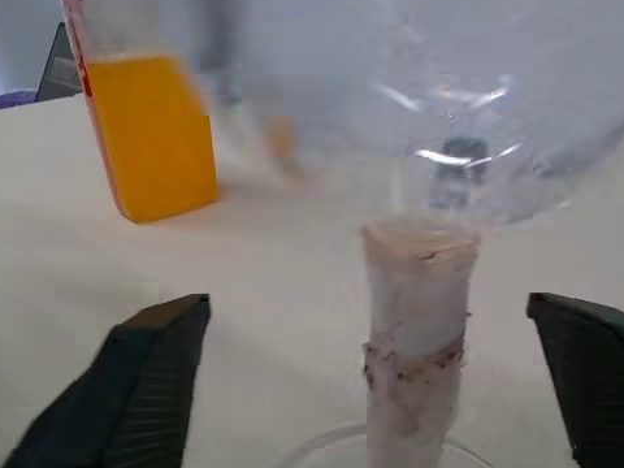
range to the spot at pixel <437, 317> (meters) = 0.077
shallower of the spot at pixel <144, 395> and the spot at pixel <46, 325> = spot at pixel <144, 395>
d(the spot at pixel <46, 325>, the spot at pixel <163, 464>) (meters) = 0.155
